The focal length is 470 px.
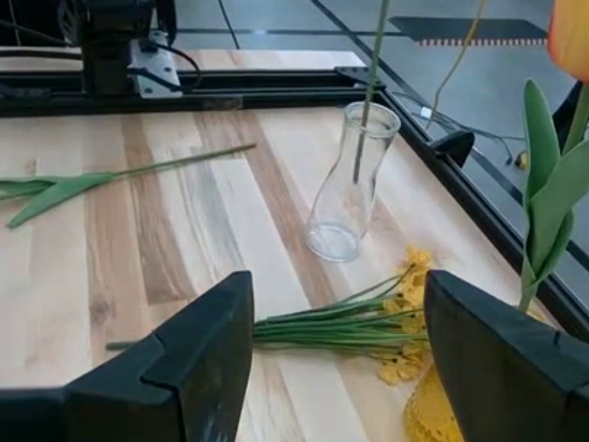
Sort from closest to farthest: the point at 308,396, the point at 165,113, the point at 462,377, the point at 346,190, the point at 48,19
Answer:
the point at 462,377 < the point at 308,396 < the point at 346,190 < the point at 165,113 < the point at 48,19

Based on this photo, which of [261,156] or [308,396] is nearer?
[308,396]

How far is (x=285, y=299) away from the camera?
0.411m

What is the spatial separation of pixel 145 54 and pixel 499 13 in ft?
14.856

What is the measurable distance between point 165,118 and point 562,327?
1.608 feet

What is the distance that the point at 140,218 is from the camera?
454 millimetres

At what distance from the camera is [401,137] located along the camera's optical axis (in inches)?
25.33

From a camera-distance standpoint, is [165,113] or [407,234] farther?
[165,113]

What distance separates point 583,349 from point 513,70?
12.302ft

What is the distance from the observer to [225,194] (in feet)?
1.638

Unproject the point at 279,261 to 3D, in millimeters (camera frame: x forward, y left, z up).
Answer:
(442, 14, -38)

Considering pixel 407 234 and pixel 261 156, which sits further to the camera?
pixel 261 156

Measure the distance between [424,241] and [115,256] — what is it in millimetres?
305

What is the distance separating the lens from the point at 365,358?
380mm

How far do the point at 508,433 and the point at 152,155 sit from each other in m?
0.505

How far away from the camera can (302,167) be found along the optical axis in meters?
0.556

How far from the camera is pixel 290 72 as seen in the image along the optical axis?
694mm

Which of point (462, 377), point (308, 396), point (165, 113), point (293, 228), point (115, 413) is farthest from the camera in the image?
point (165, 113)

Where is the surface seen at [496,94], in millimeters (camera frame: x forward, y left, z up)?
(2976, -1290, 811)

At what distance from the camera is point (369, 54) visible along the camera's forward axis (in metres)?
3.102

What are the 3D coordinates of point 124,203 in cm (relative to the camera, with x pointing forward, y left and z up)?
(46.4, 16.7, 1.7)

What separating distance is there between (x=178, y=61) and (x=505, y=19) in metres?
4.438

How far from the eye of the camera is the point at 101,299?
1.249 ft
